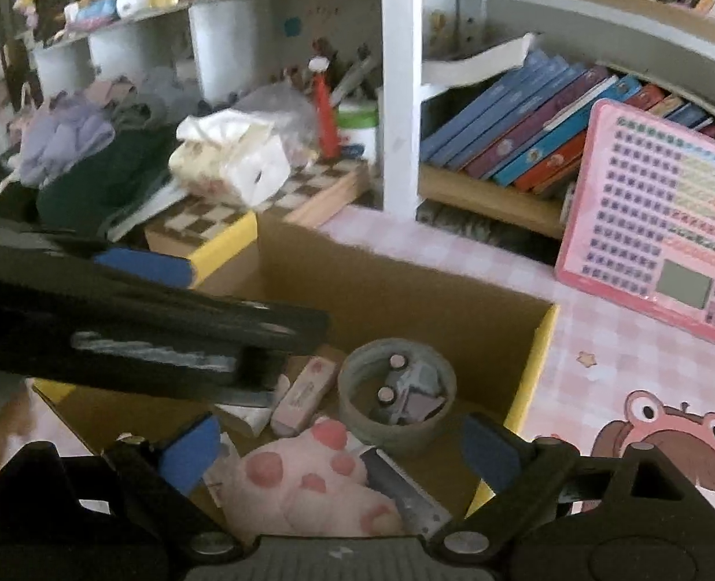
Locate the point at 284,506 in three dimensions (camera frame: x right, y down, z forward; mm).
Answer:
(-35, 105, 190)

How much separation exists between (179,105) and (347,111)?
0.823 feet

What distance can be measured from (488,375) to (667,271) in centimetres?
28.3

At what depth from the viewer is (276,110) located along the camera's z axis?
1.923 ft

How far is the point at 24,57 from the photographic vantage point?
1.360 meters

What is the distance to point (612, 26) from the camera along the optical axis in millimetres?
476

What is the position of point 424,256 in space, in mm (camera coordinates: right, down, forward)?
(77, -40, 494)

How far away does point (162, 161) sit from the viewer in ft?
1.784

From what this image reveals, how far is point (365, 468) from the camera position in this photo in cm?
24.1

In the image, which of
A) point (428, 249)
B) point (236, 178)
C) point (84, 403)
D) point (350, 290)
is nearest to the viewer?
point (84, 403)

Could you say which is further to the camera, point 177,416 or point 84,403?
point 177,416

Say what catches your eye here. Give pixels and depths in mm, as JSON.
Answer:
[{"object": "pink paw plush", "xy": [310, 485], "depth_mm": 205}, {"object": "frog-hat cartoon", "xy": [688, 450], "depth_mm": 277}, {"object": "tape roll", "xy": [397, 427], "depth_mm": 263}]

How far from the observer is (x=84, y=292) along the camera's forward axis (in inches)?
3.22

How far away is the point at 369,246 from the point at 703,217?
40.0cm

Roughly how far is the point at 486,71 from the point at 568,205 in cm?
18.3

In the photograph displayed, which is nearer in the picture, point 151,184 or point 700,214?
point 700,214

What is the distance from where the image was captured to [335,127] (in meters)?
0.590

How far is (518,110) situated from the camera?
48.7cm
